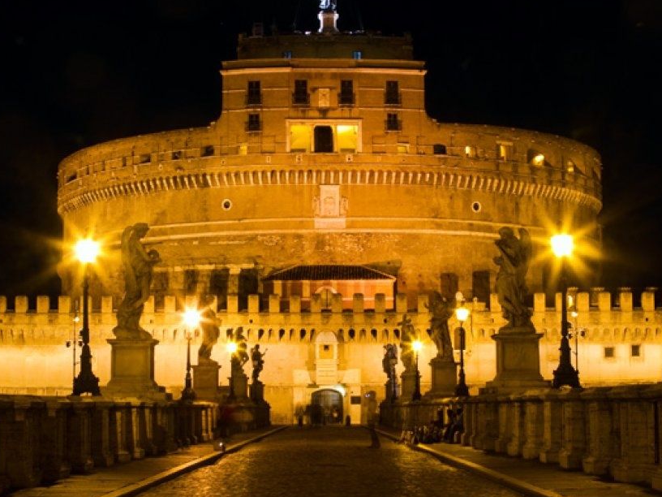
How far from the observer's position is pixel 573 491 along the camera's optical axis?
1427 cm

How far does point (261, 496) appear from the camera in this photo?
15.6 metres

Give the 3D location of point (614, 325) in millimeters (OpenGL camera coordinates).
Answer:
(13979, -3772, -71825)

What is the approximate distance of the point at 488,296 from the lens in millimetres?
78522

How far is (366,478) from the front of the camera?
19.1 metres

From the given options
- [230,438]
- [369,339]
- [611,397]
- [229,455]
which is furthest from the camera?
[369,339]

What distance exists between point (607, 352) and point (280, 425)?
1795 cm

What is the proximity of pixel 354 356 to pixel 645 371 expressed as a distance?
572 inches

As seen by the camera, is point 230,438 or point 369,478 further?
point 230,438

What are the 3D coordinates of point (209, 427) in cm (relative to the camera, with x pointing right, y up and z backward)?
(-290, -427, -3495)

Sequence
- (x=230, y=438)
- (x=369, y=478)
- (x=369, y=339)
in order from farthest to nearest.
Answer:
(x=369, y=339) > (x=230, y=438) > (x=369, y=478)

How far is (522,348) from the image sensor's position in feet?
83.2

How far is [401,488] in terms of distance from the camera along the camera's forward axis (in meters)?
16.8

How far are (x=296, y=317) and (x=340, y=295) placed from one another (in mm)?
5661

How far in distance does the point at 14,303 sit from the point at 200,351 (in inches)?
1390

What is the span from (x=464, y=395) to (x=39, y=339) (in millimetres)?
43033

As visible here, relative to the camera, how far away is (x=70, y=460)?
17526mm

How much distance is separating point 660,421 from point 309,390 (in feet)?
185

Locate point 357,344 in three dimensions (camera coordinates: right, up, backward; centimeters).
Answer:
(128, -464, -7048)

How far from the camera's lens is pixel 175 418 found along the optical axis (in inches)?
1103

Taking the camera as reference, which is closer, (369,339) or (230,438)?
(230,438)

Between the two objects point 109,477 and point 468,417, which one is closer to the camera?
point 109,477

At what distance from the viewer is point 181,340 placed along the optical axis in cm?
7128
